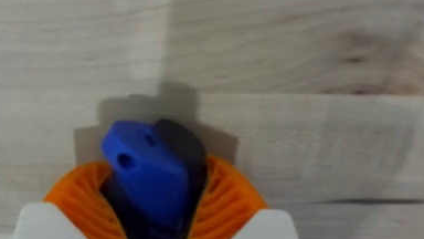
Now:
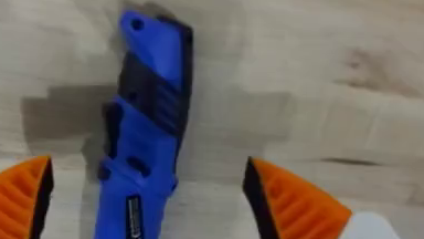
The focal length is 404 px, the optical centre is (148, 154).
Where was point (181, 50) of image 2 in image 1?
moved
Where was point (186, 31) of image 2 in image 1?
moved
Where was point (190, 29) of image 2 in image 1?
moved
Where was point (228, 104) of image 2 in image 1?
hidden
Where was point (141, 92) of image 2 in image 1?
moved
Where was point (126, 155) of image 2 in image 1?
moved
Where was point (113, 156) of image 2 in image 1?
moved
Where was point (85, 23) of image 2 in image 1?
out of view
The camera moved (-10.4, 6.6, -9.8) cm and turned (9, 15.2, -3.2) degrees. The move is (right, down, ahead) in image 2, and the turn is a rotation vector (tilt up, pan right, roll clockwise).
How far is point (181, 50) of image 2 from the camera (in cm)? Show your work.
In image 1: it moved, so can't triangulate
Estimated depth: about 23.4 cm
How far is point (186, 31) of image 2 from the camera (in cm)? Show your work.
In image 1: it moved, so can't triangulate
Estimated depth: about 23.5 cm
